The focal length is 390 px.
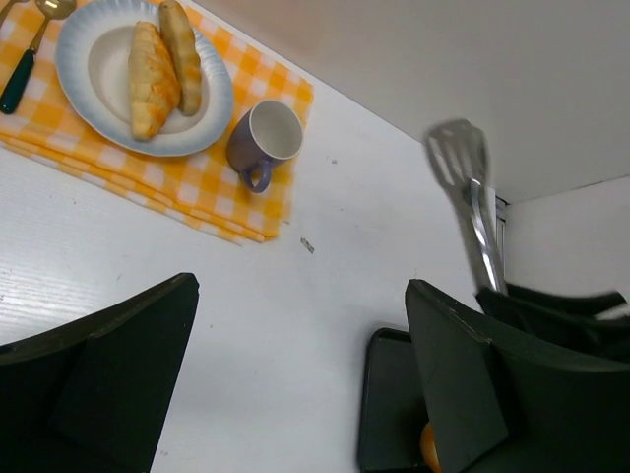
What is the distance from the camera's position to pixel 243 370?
1.723 ft

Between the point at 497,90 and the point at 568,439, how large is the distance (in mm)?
721

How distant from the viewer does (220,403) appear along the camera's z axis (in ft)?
1.635

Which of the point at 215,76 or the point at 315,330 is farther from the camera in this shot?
the point at 315,330

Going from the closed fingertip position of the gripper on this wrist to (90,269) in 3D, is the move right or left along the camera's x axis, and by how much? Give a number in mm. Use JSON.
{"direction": "left", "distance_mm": 252}

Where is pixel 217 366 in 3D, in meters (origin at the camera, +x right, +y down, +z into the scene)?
(-0.128, 0.165, 0.505)

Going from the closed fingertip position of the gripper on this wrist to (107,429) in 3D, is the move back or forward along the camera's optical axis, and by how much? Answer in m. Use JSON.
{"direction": "back", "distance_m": 0.064}

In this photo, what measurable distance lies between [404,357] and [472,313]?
2.105ft

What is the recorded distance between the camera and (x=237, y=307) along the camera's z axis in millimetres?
536

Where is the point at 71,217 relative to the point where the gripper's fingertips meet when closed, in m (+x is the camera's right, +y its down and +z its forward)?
(-0.272, -0.043, 0.288)

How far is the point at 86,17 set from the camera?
0.445m

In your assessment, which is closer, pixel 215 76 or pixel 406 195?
pixel 215 76

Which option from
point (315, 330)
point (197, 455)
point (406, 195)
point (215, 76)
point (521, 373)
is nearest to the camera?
point (521, 373)

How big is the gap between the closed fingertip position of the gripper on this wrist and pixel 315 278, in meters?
0.477

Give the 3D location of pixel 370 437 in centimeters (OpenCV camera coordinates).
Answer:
(9.0, 32.0, 62.5)

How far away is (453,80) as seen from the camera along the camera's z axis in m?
0.653

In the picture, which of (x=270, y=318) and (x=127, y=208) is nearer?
(x=127, y=208)

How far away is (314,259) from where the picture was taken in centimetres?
62.9

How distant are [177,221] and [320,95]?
1.177 feet

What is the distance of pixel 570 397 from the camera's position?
2.21 inches

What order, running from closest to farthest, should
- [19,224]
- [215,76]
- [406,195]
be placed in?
[19,224]
[215,76]
[406,195]

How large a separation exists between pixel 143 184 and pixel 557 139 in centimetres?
76.8

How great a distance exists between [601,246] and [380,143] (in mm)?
561

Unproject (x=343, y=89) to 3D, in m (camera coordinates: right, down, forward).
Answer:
(0.052, -0.279, 0.715)

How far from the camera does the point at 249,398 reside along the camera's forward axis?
52.4 cm

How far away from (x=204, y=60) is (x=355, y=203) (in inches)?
13.37

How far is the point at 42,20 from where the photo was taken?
0.445 metres
